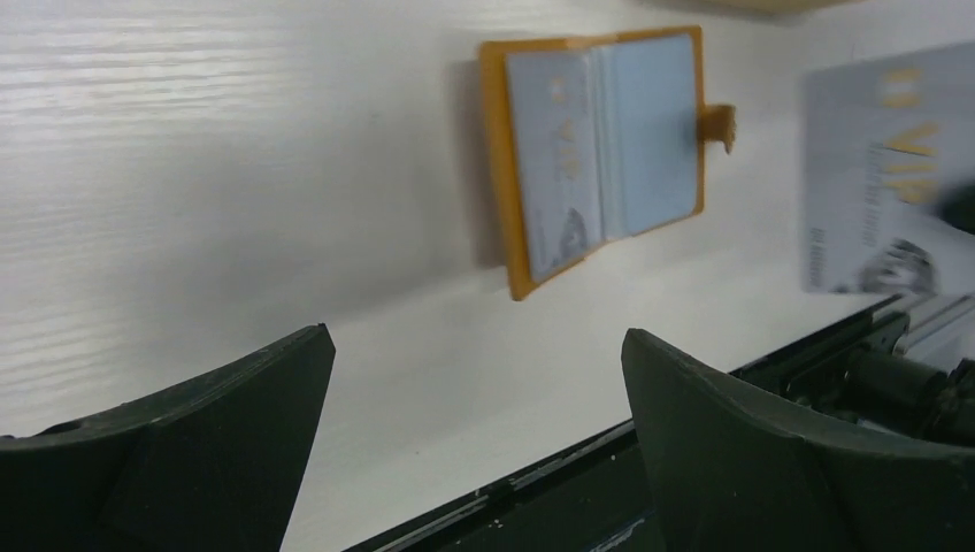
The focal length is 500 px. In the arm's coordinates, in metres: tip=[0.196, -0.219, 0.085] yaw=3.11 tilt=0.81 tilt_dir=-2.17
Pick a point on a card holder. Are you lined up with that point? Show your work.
Card holder: at (600, 120)
Going straight down, the gripper lands at: (395, 281)
Offset right in the image ≈ 0.103 m
Offset up in the image ≈ 0.071 m
Image right, in the arm's axes = (cos(yaw), sin(yaw)) = (cos(3.11), sin(3.11)) = (-1.000, 0.032)
Image up, in the arm's axes = (-sin(yaw), cos(yaw)) = (-0.032, -1.000)
Move = offset right * image right + offset up * image up = 0.103 * (-1.000, 0.032) + 0.071 * (-0.032, -1.000) = (-0.105, -0.068) m
New position = tip + move = (0.196, -0.219) + (-0.105, -0.068) = (0.091, -0.287) m
Length of the move = sqrt((-0.105)^2 + (-0.068)^2) = 0.125 m
Lined up (within 0.02 m)? 0.125 >= 0.02, so no
